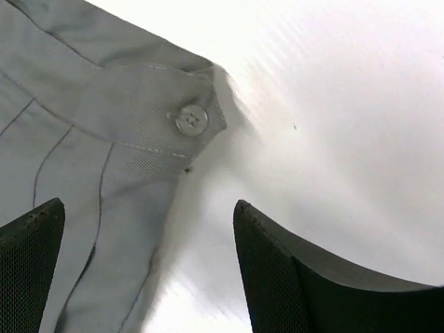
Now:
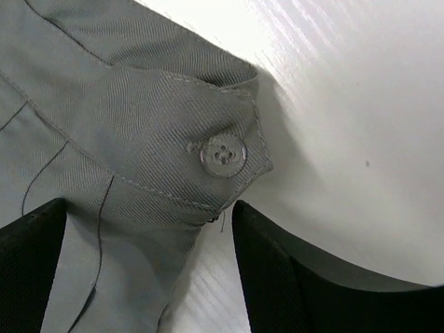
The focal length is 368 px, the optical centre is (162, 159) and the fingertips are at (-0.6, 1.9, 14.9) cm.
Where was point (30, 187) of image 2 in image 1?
[43, 163]
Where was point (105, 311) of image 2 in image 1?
[105, 263]
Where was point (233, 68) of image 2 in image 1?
[195, 61]
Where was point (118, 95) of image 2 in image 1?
[112, 85]
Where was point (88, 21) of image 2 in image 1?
[82, 34]
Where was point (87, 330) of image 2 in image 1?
[89, 283]
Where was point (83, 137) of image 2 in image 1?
[85, 120]
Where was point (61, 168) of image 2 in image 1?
[68, 145]
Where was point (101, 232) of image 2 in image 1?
[101, 192]
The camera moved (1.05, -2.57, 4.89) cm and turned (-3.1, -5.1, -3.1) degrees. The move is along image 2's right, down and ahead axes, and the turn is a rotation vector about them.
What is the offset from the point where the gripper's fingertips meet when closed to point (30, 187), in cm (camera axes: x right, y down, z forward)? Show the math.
In image 1: (43, 163)
Lens distortion: small
Without the rotation = (43, 163) rotated by (3.1, 5.1, 3.1) degrees = (79, 138)
Disparity in x = 79 - 30 = 49 px
Pixels from centre = 79 - 162 = -83 px
Depth = (focal length * move right - pixels from centre * move ahead) / disparity = (368 * 1.05 - (-83) * 4.89) / 49 = (386.4 - (-405.87)) / 49 = 792.27 / 49 = 16.2 cm
Right of the camera = (x - centre x) * depth / focal length = (30 - 162) * 16.2 / 368 = -5.8 cm
Down from the camera = (y - centre y) * depth / focal length = (187 - 159) * 16.2 / 368 = 1.2 cm
From the fingertips = (right, down, depth) - fingertips = (-5.8, 1.2, 16.2) - (-0.6, 1.9, 14.9) = (-5.2, -0.7, 1.3) cm
Would the fingertips close on that exact spot? no
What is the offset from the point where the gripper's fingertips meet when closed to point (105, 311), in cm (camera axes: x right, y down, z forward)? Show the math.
In image 1: (105, 263)
Lens distortion: small
Without the rotation = (105, 263) rotated by (3.1, 5.1, 3.1) degrees = (134, 239)
Disparity in y = 239 - 311 = -72 px
Pixels from centre = 239 - 159 = 80 px
Depth = (focal length * move down - pixels from centre * move ahead) / disparity = (368 * (-2.57) - 80 * 4.89) / (-72) = (-945.76 - 391.2) / (-72) = -1336.96 / (-72) = 18.6 cm
Right of the camera = (x - centre x) * depth / focal length = (105 - 162) * 18.6 / 368 = -2.9 cm
Down from the camera = (y - centre y) * depth / focal length = (311 - 159) * 18.6 / 368 = 7.7 cm
From the fingertips = (right, down, depth) - fingertips = (-2.9, 7.7, 18.6) - (-0.6, 1.9, 14.9) = (-2.3, 5.8, 3.7) cm
Would the fingertips close on that exact spot? no
